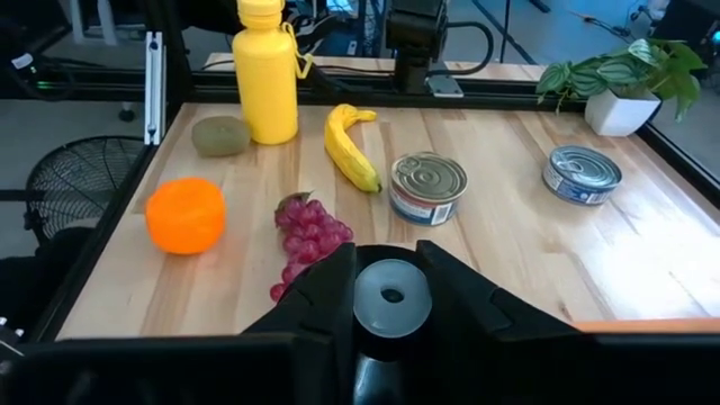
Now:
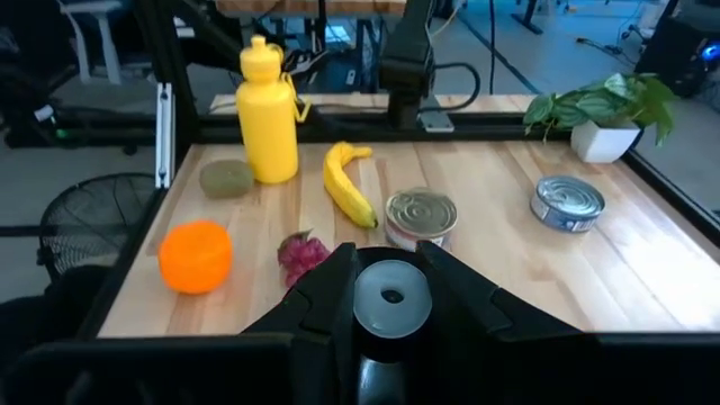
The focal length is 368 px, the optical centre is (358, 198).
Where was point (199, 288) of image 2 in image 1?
[190, 249]
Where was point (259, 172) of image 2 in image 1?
[256, 132]
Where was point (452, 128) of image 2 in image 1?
[462, 94]
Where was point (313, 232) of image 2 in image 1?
[313, 194]
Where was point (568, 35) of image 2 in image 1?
[576, 14]
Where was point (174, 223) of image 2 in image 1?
[164, 181]
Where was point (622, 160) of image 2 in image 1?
[638, 134]
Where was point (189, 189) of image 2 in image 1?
[180, 147]
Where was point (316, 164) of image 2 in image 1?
[317, 126]
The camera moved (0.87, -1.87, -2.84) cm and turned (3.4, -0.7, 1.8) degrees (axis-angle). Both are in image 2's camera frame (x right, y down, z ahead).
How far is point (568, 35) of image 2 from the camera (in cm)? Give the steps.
Same point in image 1: (576, 14)
Lens distortion: small
With the camera's turn undone = (576, 14) rotated by (-3.4, 0.7, -1.8) degrees = (570, 33)
Shift in x = 570 - 568 = 2 px, too small to triangulate
Depth by eye ≈ 399.0 cm
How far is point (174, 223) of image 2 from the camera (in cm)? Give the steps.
Same point in image 1: (164, 181)
Lens distortion: small
With the camera's turn undone = (164, 181) rotated by (-3.4, 0.7, -1.8) degrees = (170, 209)
Shift in y = 209 - 223 = -14 px
Pixels from centre = 209 - 198 = 11 px
Depth = (focal length · move down - pixels from centre · move ahead) / shift = (368 · (-1.87) - 11 · (-2.84)) / (-14) = (-688.16 - (-31.24)) / (-14) = -656.92 / (-14) = 46.9 cm
